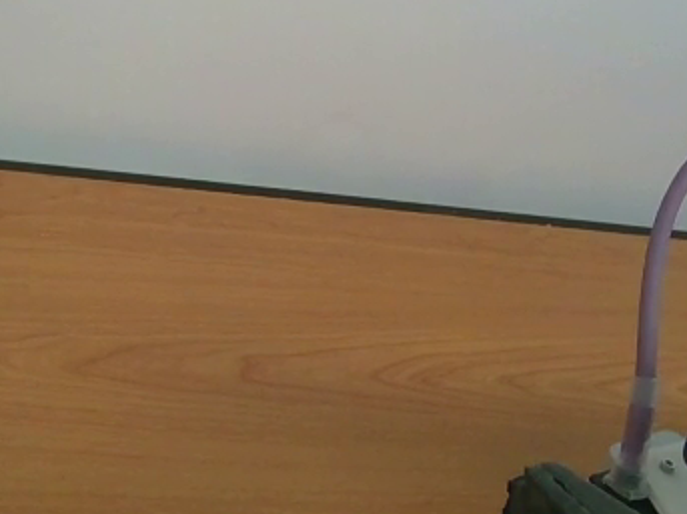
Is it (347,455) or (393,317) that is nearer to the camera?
(347,455)

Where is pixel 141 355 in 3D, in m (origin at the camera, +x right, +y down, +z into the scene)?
(-0.130, 0.063, 0.495)

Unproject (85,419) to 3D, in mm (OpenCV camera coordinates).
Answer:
(-151, 95, 446)

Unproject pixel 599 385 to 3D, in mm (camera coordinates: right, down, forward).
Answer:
(182, 92, 597)

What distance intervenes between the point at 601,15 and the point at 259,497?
478mm

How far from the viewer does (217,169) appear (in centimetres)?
69.2

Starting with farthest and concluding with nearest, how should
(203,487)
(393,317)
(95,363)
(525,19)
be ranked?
1. (525,19)
2. (393,317)
3. (95,363)
4. (203,487)

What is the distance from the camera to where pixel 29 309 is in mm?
498

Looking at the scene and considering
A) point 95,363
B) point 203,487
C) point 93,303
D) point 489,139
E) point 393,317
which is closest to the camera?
point 203,487

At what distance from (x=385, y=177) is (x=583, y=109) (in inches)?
7.21

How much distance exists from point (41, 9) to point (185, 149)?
17.0 centimetres

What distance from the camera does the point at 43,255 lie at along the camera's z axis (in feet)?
1.772

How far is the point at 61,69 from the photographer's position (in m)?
0.600

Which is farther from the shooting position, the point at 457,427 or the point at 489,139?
the point at 489,139

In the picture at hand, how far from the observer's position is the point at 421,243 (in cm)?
67.6

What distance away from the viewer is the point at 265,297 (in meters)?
0.571

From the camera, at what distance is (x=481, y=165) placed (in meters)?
0.746

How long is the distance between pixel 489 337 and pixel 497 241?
0.426 ft

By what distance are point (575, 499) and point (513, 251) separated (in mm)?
627

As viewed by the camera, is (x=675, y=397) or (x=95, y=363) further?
(x=675, y=397)

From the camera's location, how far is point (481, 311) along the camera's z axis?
2.055ft

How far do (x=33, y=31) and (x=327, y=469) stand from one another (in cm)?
39.3

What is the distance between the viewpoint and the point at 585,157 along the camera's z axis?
2.506 ft
